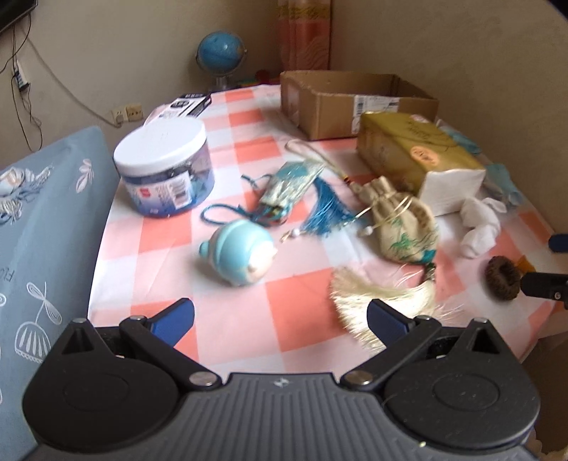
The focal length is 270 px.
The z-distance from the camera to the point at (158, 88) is 42.6 inches.
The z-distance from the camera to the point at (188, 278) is 8.3 inches.
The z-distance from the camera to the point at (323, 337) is 6.9 inches.
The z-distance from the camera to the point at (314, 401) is 2.1 inches.
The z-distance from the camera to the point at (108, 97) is 39.7 inches.
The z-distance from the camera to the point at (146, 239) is 9.5 inches.
